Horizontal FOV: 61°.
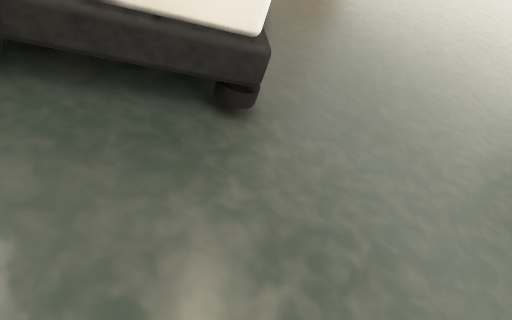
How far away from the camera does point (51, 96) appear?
835 millimetres

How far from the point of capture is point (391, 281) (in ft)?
2.410

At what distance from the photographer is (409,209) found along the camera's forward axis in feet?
2.967

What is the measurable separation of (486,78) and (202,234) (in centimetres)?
149.0

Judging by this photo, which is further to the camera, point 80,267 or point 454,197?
point 454,197

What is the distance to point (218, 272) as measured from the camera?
644 mm

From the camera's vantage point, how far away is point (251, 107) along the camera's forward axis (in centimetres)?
102.2

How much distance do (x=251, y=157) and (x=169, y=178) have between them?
7.37 inches

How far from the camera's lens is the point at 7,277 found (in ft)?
1.785

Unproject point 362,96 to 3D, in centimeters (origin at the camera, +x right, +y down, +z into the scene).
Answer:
(30.6, -18.2, 124.9)

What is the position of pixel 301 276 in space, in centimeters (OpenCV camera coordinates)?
(7.2, 18.4, 68.5)

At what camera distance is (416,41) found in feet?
5.918

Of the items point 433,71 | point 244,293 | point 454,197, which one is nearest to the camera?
point 244,293

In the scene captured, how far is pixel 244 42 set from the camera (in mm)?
855

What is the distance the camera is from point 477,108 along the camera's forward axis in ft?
4.735

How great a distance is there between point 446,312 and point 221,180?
44.2 centimetres

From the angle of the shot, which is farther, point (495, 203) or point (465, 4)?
point (465, 4)

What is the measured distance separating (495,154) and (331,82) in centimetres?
50.2

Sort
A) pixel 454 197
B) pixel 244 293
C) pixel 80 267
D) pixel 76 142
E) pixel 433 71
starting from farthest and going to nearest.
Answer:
pixel 433 71 → pixel 454 197 → pixel 76 142 → pixel 244 293 → pixel 80 267

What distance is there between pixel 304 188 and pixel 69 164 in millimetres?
428

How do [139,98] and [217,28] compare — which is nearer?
[217,28]

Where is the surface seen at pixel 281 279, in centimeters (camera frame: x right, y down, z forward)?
(3.9, 18.4, 66.9)

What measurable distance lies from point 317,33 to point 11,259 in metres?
1.241
